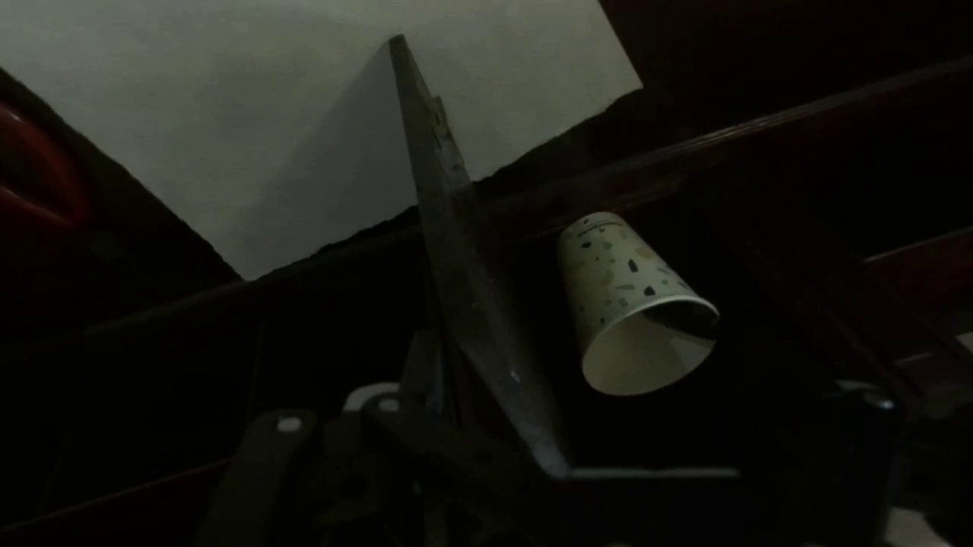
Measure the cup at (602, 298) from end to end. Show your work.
Real span ≈ 12.1 cm
Endpoints: (557, 256), (684, 376)
Span in pixels = √((684 - 557)² + (376 - 256)²) = 175 px
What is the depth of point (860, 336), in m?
0.278
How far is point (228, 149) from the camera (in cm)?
32.9
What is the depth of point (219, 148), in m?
0.328
